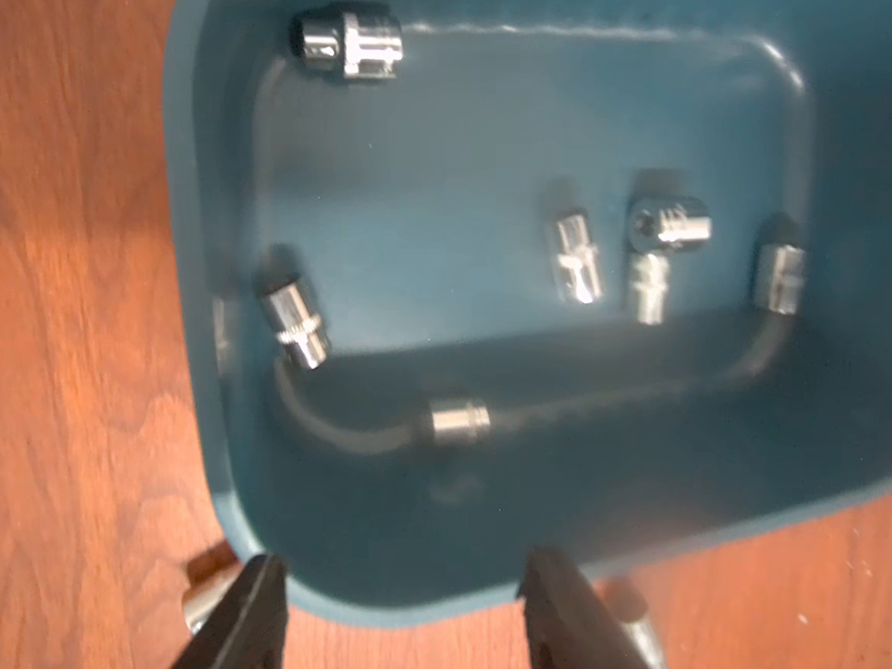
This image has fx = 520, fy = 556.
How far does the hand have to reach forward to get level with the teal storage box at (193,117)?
0.042 m
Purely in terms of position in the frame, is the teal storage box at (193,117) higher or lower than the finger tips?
Higher
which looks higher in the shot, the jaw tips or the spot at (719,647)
The jaw tips
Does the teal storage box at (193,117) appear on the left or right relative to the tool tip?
Left
